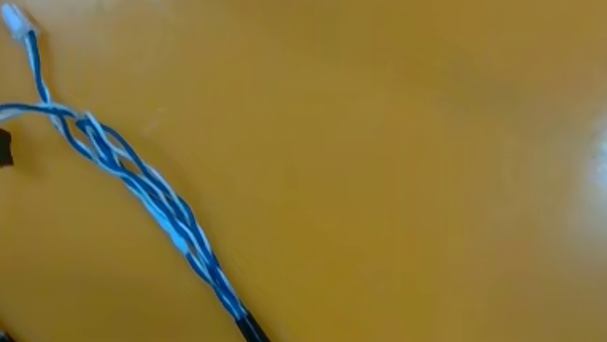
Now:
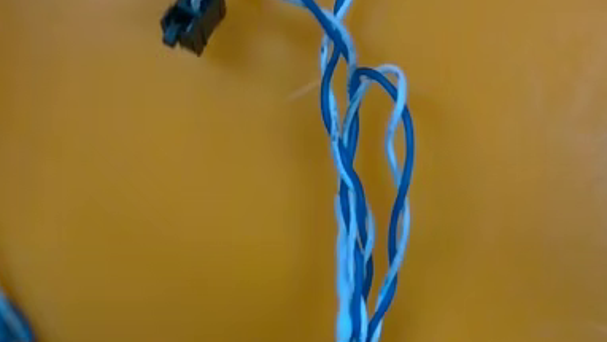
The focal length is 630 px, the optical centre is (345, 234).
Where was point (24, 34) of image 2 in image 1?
out of view
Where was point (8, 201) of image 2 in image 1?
out of view
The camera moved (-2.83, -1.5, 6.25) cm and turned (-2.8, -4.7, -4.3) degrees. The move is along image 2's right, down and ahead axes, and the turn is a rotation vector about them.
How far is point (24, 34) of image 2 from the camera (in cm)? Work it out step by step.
In image 1: out of view, so can't triangulate
Estimated depth: about 9.8 cm
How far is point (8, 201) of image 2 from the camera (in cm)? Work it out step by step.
In image 1: out of view, so can't triangulate
Estimated depth: about 10.5 cm
